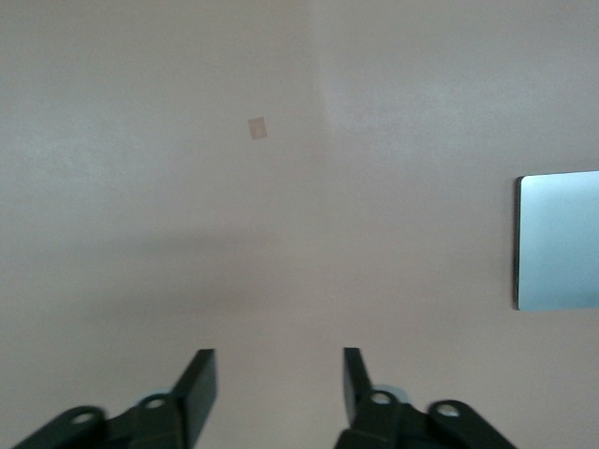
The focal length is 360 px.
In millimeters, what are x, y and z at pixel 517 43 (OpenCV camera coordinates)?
(304, -262, 509)

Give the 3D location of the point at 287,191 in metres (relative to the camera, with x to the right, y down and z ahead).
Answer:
(-0.022, -0.056, 0.551)

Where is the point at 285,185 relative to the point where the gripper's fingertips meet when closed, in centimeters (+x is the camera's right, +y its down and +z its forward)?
(-1.5, -12.7, 38.5)

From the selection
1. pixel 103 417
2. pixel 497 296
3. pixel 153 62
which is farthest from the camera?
pixel 497 296

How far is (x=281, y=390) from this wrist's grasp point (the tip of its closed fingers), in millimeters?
485

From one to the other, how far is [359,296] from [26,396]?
59.3cm

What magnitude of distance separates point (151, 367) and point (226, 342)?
5.42 inches

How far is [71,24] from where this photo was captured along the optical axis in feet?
1.707

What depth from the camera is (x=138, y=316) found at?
589mm

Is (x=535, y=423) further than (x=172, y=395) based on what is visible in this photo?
Yes

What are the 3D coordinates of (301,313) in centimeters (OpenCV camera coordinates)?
(-0.1, 13.6, 58.0)

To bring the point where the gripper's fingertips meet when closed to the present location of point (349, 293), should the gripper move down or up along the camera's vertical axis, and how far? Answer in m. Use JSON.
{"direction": "down", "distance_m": 0.040}

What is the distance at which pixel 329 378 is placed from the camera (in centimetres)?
59.7

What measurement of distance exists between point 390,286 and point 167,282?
1.166ft

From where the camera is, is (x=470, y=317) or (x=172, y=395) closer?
(x=172, y=395)

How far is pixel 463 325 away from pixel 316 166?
13.58 inches

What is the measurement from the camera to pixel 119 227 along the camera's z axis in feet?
1.860

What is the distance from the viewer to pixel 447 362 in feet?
1.923

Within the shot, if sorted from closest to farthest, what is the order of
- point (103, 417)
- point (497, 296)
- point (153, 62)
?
point (103, 417)
point (153, 62)
point (497, 296)

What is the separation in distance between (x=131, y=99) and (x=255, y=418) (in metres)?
0.548

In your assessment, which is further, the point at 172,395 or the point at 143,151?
the point at 143,151

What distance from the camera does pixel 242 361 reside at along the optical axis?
1.955 ft

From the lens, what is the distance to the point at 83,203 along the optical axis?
562 mm

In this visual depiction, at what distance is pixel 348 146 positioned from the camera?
0.538 meters

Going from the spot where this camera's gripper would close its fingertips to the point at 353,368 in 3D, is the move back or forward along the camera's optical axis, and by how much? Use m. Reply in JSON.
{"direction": "back", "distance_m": 0.028}

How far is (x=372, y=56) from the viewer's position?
20.34 inches

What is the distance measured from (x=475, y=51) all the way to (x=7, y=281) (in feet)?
2.643
